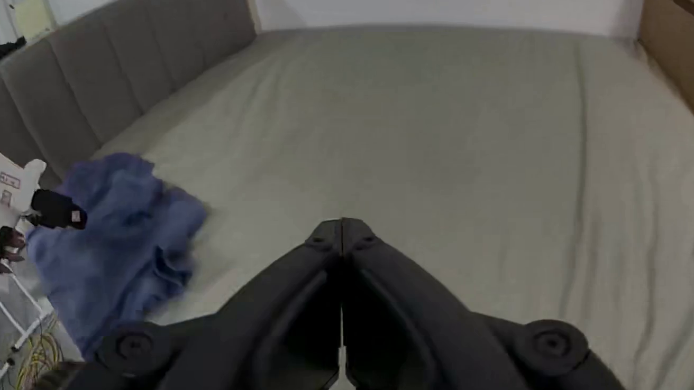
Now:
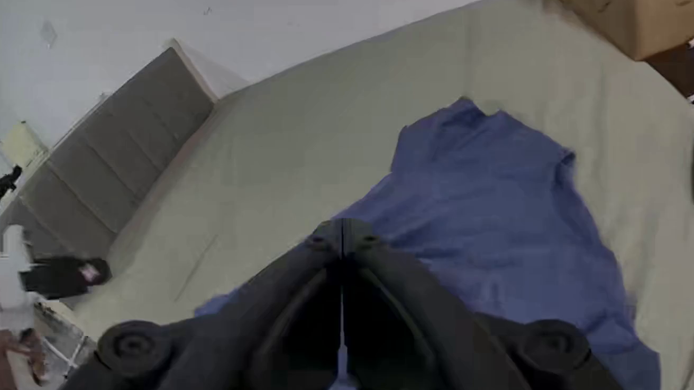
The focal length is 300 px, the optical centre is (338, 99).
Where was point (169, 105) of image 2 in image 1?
[210, 20]
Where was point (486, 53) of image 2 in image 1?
[599, 92]
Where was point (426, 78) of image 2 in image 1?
[536, 93]
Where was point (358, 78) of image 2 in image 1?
[452, 64]
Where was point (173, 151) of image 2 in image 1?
[198, 72]
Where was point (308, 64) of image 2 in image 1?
[382, 28]
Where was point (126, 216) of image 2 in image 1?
[121, 129]
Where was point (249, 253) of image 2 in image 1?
[290, 243]
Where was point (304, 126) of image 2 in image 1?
[382, 96]
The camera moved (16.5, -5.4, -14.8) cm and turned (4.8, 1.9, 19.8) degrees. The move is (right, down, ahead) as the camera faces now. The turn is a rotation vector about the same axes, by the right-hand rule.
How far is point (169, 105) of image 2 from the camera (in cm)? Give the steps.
In image 1: (210, 20)
Lens distortion: too large to triangulate
Depth ≈ 117.0 cm
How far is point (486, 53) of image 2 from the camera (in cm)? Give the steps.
In image 1: (599, 92)
Lens distortion: too large to triangulate
Depth ≈ 67.7 cm
